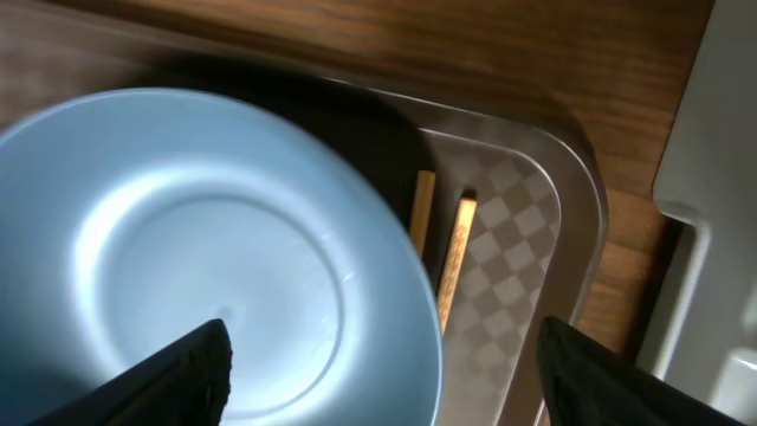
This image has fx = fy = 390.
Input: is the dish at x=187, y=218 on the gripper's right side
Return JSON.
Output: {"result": false}
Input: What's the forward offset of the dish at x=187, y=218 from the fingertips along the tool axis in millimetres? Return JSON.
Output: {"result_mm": 87}
